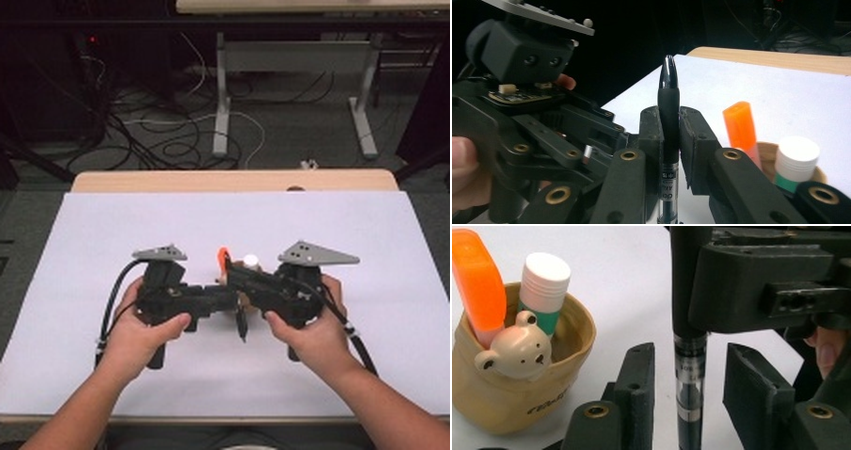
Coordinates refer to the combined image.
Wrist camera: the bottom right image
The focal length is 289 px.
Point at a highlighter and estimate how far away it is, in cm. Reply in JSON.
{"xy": [476, 284], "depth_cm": 11.8}
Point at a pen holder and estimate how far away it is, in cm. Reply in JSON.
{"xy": [515, 384], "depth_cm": 15.6}
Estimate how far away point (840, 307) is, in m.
0.086
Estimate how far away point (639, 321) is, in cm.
33.8
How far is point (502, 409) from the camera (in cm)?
17.2
